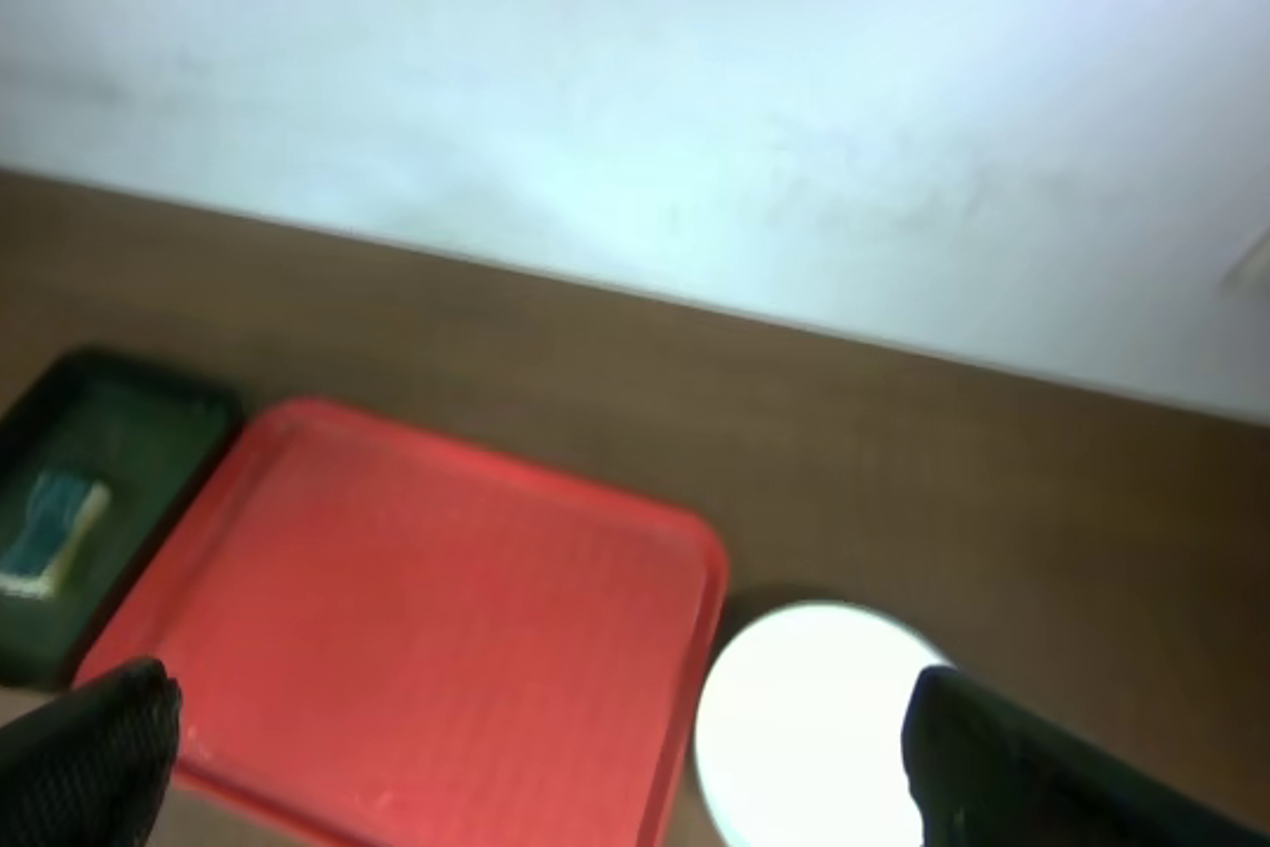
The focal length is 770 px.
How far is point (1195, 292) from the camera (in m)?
0.583
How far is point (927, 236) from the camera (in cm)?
61.5
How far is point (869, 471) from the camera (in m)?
0.633
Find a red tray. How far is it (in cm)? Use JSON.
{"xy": [419, 610], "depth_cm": 56.6}
